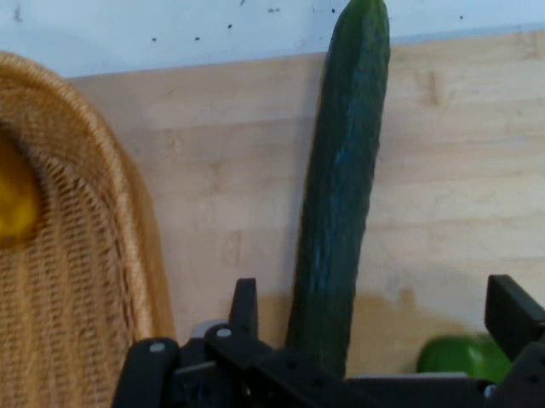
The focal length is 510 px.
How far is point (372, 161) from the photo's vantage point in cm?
31.0

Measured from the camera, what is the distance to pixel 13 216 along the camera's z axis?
0.324 meters

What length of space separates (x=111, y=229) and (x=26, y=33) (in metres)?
0.197

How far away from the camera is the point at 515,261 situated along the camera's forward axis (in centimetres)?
31.3

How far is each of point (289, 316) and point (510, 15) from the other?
25.5 cm

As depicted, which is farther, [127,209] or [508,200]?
[508,200]

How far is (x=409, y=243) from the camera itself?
1.069ft

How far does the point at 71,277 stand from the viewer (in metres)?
0.344

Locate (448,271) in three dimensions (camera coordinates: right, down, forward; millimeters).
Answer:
(108, 42, 318)

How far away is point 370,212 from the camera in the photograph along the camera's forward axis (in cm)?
33.4

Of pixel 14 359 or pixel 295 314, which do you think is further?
pixel 14 359

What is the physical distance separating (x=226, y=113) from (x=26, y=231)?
153 mm

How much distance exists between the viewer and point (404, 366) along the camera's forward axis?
1.021 ft

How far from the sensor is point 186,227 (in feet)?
1.156

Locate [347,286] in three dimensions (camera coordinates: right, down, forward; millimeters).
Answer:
(43, 48, 294)

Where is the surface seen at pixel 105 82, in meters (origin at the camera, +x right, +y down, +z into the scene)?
(-0.125, -0.091, 0.386)

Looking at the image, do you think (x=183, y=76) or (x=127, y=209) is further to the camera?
(x=183, y=76)

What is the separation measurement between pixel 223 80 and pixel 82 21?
0.138m

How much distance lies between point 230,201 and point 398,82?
0.456 feet

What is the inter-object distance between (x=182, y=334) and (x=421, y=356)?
150mm

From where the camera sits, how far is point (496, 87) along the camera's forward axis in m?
0.338

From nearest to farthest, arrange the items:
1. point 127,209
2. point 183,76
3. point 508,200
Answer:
point 127,209 → point 508,200 → point 183,76

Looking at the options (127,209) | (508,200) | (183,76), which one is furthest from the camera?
(183,76)
